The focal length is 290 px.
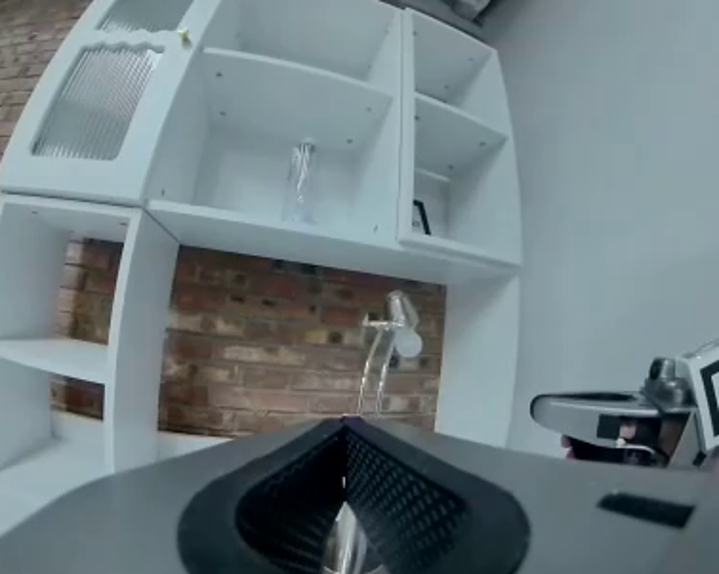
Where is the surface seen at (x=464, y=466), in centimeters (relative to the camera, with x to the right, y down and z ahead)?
(3.1, 5.2, 7.5)

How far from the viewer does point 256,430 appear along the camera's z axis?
25.63 inches

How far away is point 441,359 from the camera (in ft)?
2.77

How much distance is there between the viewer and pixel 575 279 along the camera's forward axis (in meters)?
0.74

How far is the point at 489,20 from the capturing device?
105.7 cm

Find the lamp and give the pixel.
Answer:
(388, 342)

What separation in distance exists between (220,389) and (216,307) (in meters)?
0.20

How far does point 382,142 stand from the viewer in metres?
0.56

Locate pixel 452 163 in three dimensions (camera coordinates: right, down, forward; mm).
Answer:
(256, -332, 724)

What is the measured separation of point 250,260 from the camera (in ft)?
2.23

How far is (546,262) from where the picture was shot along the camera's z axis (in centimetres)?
84.2

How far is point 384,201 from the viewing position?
52.5cm

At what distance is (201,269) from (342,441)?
66.0 cm

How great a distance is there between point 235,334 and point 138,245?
0.35 m

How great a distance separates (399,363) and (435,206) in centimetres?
45.3

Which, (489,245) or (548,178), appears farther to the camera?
(548,178)

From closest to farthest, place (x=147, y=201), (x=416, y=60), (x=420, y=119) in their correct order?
(x=147, y=201)
(x=420, y=119)
(x=416, y=60)

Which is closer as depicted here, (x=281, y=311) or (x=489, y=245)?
(x=489, y=245)
